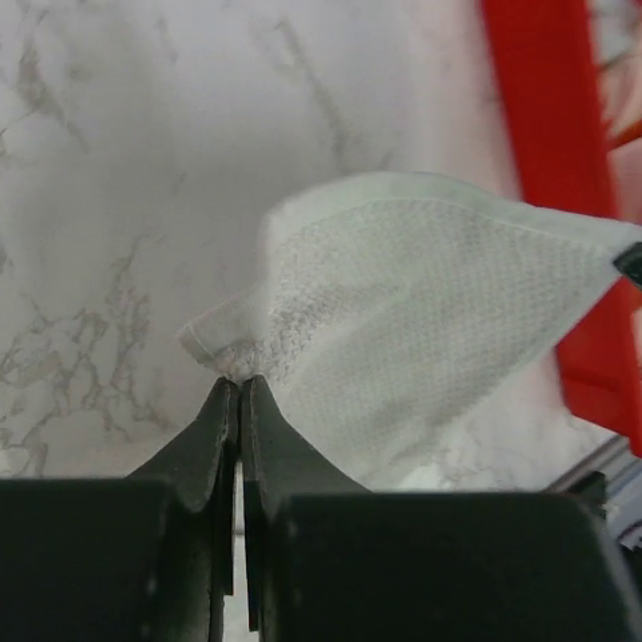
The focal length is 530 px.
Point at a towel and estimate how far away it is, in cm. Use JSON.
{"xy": [408, 290], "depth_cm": 16.3}
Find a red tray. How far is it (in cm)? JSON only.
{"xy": [537, 36], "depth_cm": 34.1}
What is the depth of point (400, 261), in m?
0.159
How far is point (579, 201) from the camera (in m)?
0.375
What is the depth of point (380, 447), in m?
0.181
